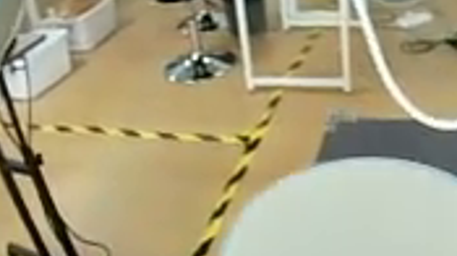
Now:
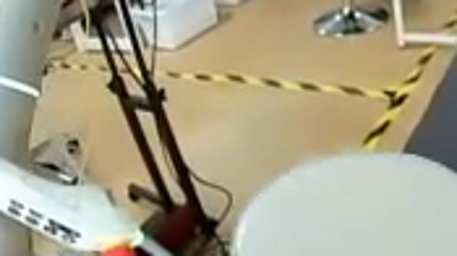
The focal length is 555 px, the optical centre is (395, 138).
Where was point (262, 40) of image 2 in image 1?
[116, 88]
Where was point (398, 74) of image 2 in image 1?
[250, 119]
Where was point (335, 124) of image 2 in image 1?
[195, 172]
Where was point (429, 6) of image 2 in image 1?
[275, 47]
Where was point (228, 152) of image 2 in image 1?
[96, 206]
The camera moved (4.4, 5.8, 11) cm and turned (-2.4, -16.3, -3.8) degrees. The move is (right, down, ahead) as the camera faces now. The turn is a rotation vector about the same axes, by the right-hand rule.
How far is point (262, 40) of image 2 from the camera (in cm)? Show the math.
Match in image 1: (116, 88)
Lens distortion: too large to triangulate
Depth by eye: about 251.1 cm
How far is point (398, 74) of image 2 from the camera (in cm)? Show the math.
Match in image 1: (250, 119)
Lens distortion: small
Without the rotation = (250, 119) rotated by (2.4, 16.3, 3.8) degrees = (413, 92)
Disparity in y = 92 - 74 = 18 px
Pixels from centre = 92 - 138 = -46 px
Depth = (focal length * move down - pixels from centre * move ahead) / disparity = (555 * 5.8 - (-46) * 11) / 18 = (3219 - (-506)) / 18 = 3725 / 18 = 206.9 cm
